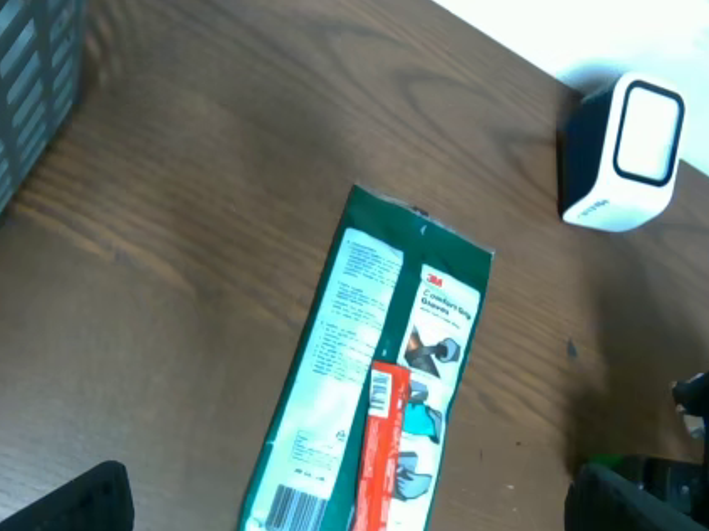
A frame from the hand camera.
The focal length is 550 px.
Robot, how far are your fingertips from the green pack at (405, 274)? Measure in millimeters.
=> 347
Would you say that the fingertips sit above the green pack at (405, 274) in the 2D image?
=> no
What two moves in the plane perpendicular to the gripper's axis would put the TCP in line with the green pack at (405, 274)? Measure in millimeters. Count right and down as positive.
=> [48, 102]
